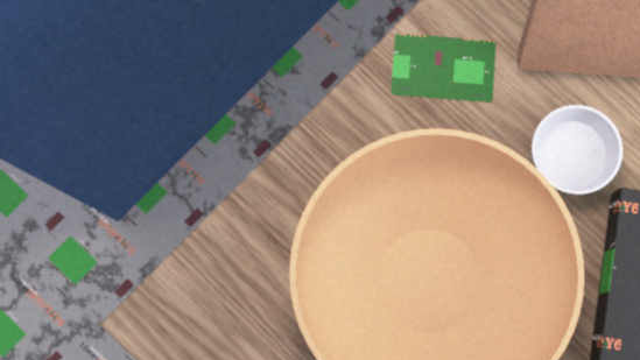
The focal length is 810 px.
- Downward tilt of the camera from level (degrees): 78
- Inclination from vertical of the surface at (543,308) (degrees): 42
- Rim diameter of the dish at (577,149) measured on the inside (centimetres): 6.9
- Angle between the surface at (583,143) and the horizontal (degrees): 0
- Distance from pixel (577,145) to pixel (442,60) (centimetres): 13.4
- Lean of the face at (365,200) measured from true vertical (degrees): 50
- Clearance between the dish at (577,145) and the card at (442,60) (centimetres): 4.8
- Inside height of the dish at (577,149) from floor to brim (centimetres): 1.8
